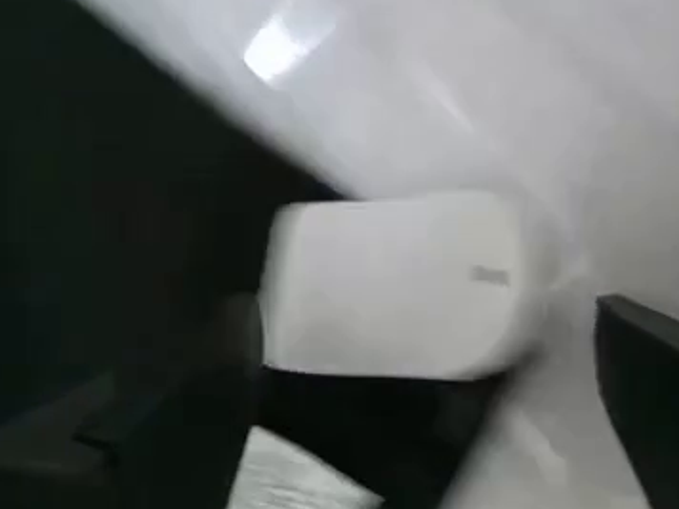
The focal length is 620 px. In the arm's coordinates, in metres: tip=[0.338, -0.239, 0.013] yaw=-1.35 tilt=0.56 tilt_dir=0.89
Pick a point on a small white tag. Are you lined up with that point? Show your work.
Small white tag: at (300, 508)
Spot straight below the gripper: (454, 324)
Gap right in the image: about -0.039 m
Gap up in the image: about -0.045 m
Image right, in the arm's axes = (cos(yaw), sin(yaw)) = (cos(-1.35), sin(-1.35)) = (0.219, -0.976)
Image up, in the arm's axes = (-sin(yaw), cos(yaw)) = (0.976, 0.219)
Move = gap right * image right + gap up * image up = -0.039 * (0.219, -0.976) + (-0.045) * (0.976, 0.219) = (-0.052, 0.028) m
Target = tip + move = (0.338, -0.239) + (-0.052, 0.028) = (0.286, -0.211) m
Distance to move = sqrt((-0.052)^2 + 0.028^2) = 0.059 m
Lined up (within 0.02 m)? 0.059 >= 0.02, so no
